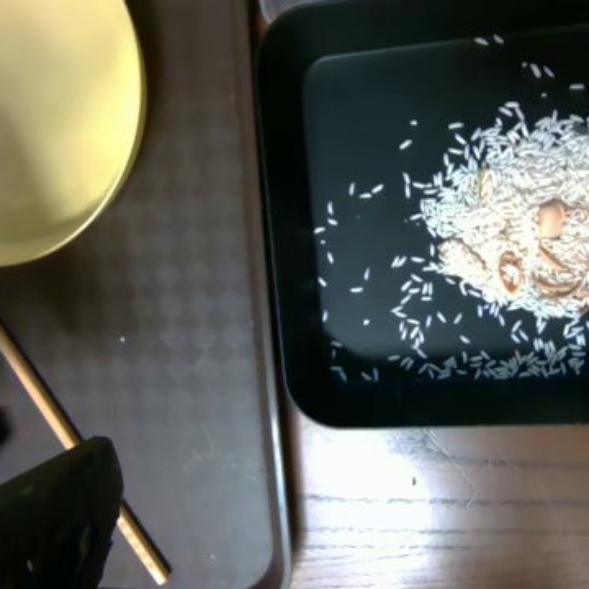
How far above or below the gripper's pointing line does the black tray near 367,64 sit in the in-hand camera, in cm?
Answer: up 6.5
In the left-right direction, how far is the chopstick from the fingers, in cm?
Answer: left 19.5
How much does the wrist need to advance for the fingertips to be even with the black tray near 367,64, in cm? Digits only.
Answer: 21.0
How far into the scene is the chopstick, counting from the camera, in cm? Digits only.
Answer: 31.1
